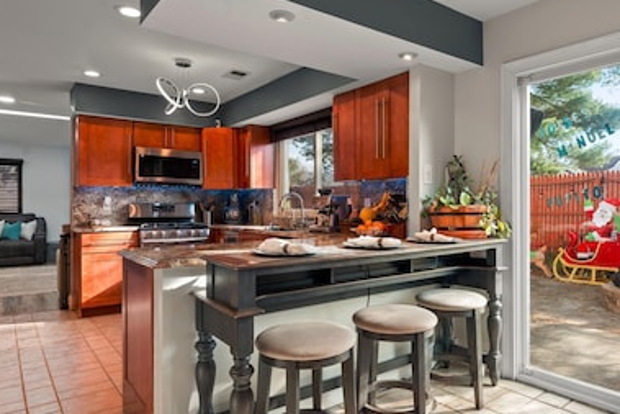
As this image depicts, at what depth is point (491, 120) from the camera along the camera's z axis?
300cm

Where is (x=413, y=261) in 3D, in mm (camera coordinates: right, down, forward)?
(630, 323, 2603)

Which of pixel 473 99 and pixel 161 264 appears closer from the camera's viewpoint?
pixel 161 264

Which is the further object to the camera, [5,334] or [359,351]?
[5,334]

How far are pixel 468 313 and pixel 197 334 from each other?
4.75ft

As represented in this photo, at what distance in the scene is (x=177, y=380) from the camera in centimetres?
218

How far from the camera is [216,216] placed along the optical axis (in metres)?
6.55

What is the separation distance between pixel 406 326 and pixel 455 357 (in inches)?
40.5

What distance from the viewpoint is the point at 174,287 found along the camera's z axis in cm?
215

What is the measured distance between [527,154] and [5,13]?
3.80 metres

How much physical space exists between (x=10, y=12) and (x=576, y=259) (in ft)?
13.9

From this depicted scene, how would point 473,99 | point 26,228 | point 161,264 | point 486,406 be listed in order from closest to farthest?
point 161,264, point 486,406, point 473,99, point 26,228

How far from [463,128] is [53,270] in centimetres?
786

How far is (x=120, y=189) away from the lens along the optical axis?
5.95m

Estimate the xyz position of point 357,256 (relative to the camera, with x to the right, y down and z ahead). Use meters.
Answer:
(0.24, 0.24, 2.12)

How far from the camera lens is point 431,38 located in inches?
109

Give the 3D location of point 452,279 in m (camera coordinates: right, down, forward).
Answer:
(1.00, 0.50, 2.97)

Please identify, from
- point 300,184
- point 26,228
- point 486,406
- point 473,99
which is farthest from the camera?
point 26,228

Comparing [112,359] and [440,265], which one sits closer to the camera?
[440,265]

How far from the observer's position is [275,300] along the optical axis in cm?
201

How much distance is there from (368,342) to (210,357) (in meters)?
0.74

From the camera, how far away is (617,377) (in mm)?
2522

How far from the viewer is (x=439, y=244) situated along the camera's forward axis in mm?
2535
